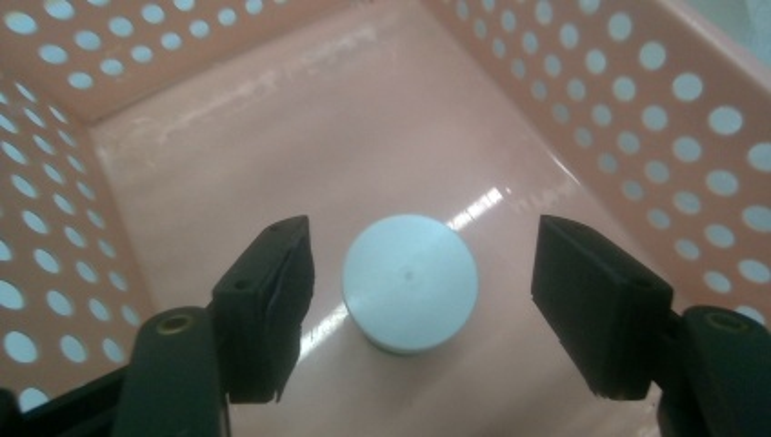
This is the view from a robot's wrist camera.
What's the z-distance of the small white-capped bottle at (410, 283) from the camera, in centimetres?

11.6 cm

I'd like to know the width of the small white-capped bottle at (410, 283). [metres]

0.039 m

